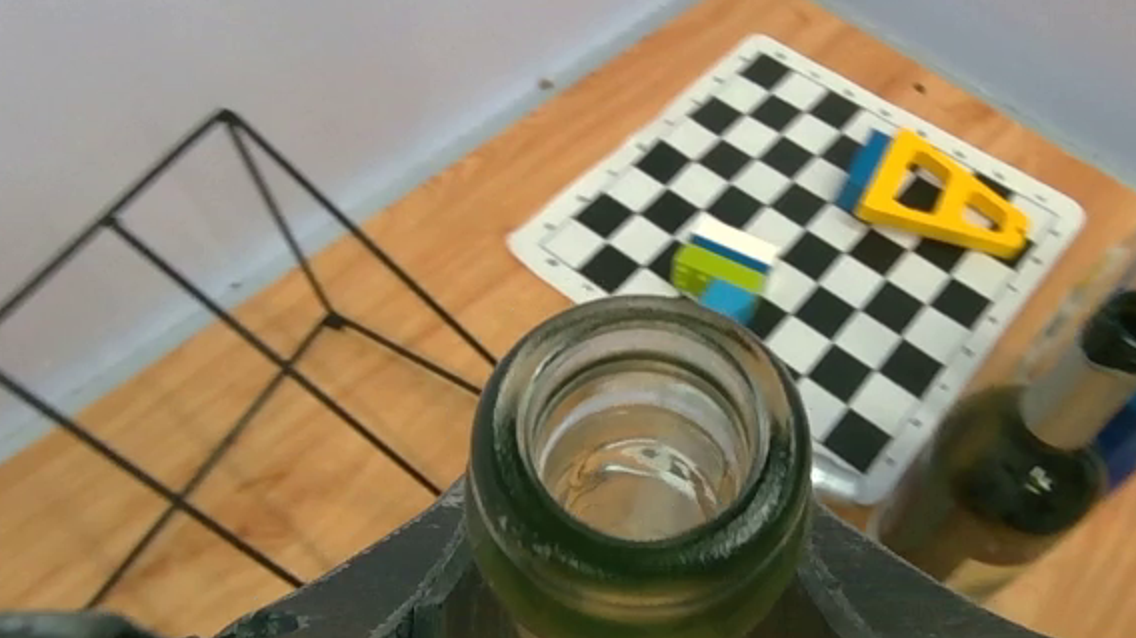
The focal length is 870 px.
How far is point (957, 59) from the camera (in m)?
0.843
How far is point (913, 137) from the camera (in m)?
0.702
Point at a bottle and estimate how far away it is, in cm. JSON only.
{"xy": [1005, 483], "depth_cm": 35.9}
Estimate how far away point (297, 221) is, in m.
0.667
